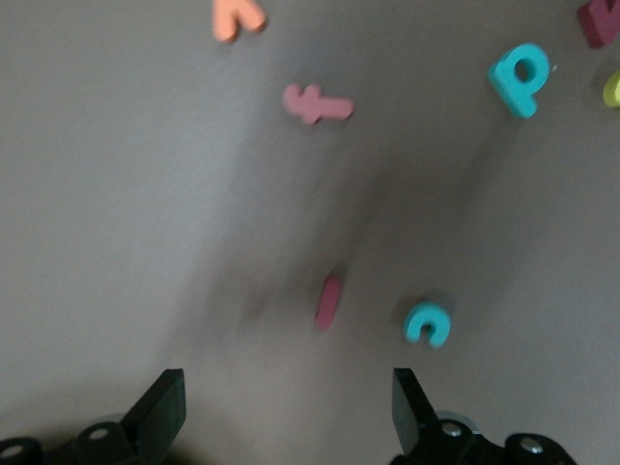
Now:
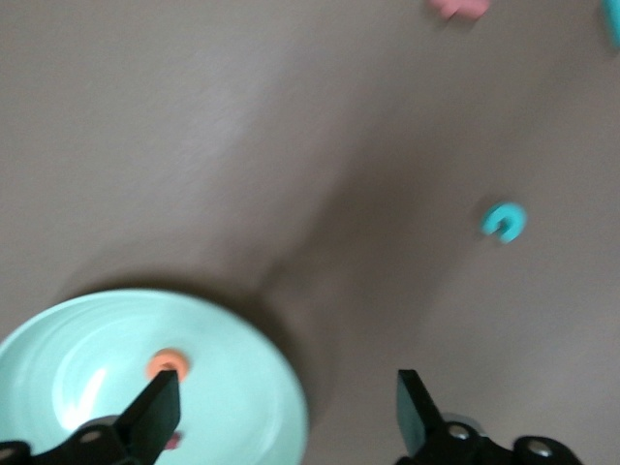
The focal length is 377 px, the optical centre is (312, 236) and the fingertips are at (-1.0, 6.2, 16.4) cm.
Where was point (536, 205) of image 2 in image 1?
[459, 309]
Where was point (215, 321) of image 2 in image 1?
out of view
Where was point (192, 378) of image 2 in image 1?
out of view
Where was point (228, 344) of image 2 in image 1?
out of view
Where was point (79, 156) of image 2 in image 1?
out of view
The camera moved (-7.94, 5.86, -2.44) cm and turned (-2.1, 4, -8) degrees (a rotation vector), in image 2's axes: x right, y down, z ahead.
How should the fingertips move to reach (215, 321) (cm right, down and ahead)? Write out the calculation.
Match in image 1: out of view, so can't triangulate
Depth by eye ≈ 22.4 cm
Right of the camera = (x - centre x) * depth / focal length = (215 - 312) * 22.4 / 377 = -5.8 cm
Down from the camera = (y - centre y) * depth / focal length = (321 - 236) * 22.4 / 377 = 5.1 cm
Offset = (right, down, depth) - fingertips = (-5.8, 5.1, 22.4) - (-1.0, 6.2, 16.4) = (-4.8, -1.1, 6.0) cm
Between the fingers? no
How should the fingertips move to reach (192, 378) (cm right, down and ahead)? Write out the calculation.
Match in image 1: out of view, so can't triangulate
Depth by eye ≈ 24.5 cm
Right of the camera = (x - centre x) * depth / focal length = (192 - 312) * 24.5 / 377 = -7.8 cm
Down from the camera = (y - centre y) * depth / focal length = (378 - 236) * 24.5 / 377 = 9.2 cm
Offset = (right, down, depth) - fingertips = (-7.8, 9.2, 24.5) - (-1.0, 6.2, 16.4) = (-6.8, 3.0, 8.1) cm
Between the fingers? no
